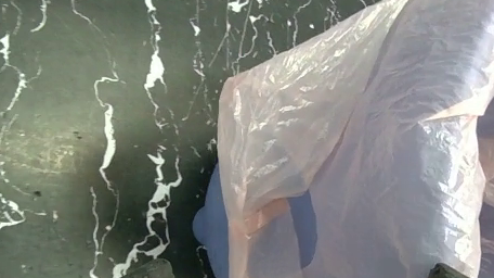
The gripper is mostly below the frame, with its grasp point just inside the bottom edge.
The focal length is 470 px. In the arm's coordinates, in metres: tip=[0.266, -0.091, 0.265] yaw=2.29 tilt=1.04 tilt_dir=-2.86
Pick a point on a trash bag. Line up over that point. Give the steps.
Trash bag: pixel (465, 135)
Spot straight below the gripper: (110, 240)
Error right in the image ≈ 0.046 m
Error up in the image ≈ 0.042 m
Image right, in the arm's axes = (cos(yaw), sin(yaw)) = (cos(2.29), sin(2.29)) = (-0.659, 0.752)
Image up, in the arm's axes = (-sin(yaw), cos(yaw)) = (-0.752, -0.659)
Move = error right × image right + error up × image up = 0.046 × (-0.659, 0.752) + 0.042 × (-0.752, -0.659) = (-0.062, 0.007) m
Goal = tip + move = (0.266, -0.091) + (-0.062, 0.007) = (0.204, -0.084) m
Distance to move = √((-0.062)² + 0.007²) = 0.062 m
Lined up before moving (within 0.02 m)? 0.062 ≥ 0.02, so no
